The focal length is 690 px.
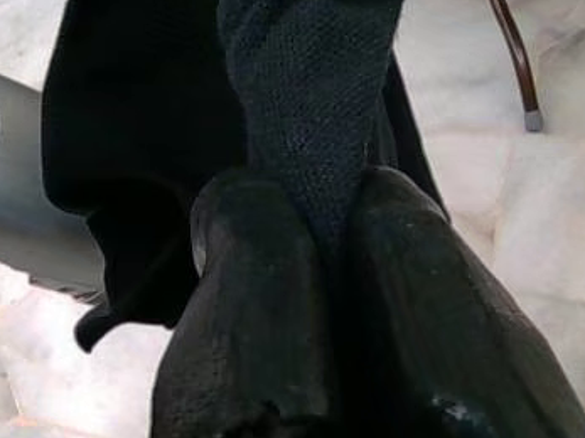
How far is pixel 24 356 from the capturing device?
3.268 ft

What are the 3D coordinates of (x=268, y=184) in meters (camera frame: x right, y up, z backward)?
(-0.003, 0.004, -0.077)

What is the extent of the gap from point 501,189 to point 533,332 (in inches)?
37.96

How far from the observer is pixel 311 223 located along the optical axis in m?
0.076

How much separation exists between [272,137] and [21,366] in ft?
3.347

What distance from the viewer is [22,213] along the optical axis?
0.287 metres

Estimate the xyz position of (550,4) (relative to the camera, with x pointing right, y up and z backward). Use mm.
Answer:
(429, 359, -1171)

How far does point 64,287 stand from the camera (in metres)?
0.335

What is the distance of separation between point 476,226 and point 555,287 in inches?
5.29

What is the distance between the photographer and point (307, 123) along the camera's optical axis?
0.264ft

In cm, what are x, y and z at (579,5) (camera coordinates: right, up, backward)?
(46.9, 35.0, -115.4)

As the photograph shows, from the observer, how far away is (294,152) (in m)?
0.079

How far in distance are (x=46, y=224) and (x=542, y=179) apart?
0.835 m

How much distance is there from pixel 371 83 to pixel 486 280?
0.030 meters

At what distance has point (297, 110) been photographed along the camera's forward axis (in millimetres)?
81

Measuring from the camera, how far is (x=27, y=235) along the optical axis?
29.2 centimetres

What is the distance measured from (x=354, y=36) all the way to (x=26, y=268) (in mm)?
270

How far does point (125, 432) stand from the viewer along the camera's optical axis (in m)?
0.900
